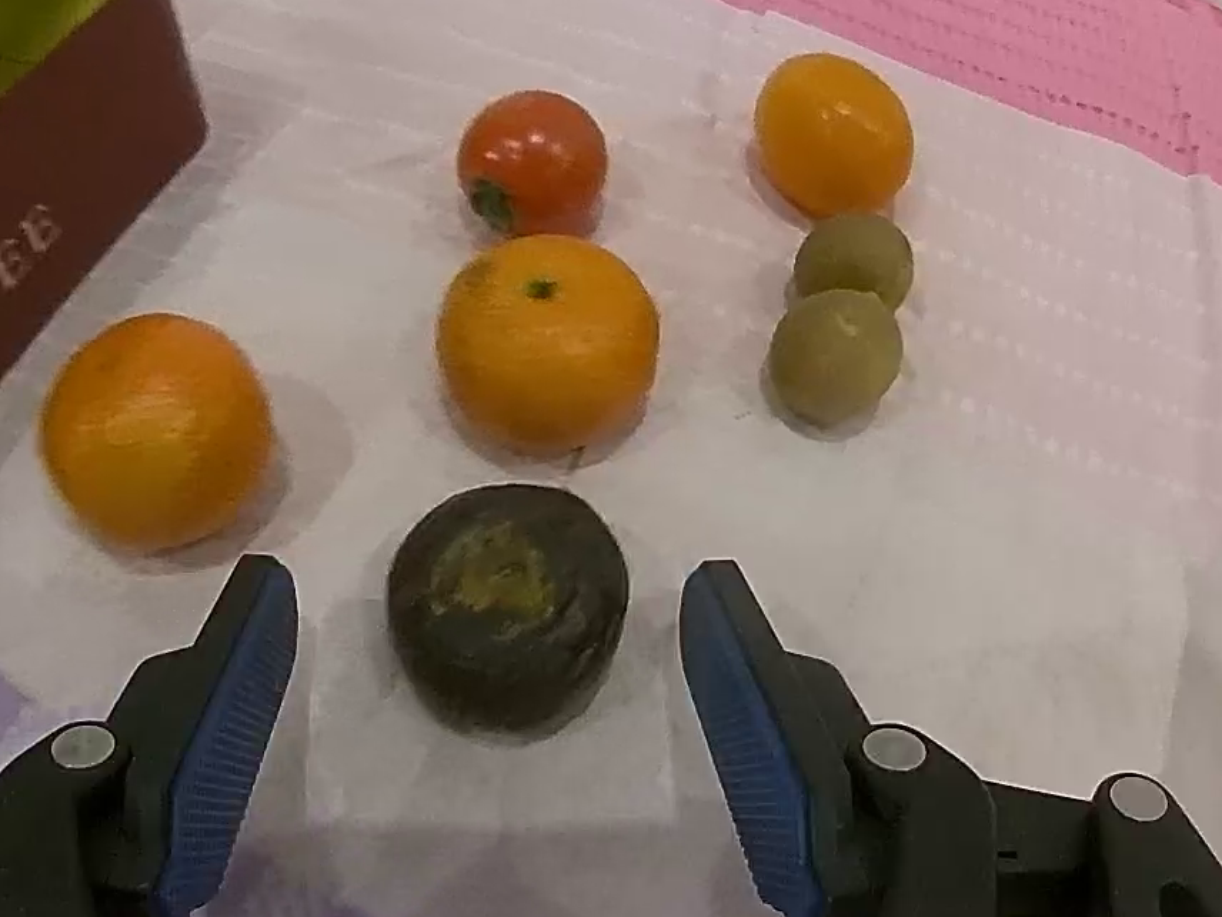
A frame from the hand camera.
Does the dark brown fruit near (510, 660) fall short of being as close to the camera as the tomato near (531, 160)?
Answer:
no
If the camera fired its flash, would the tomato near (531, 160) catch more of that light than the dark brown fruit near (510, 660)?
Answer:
no
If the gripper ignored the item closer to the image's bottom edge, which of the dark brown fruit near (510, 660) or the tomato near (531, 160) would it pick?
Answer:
the tomato
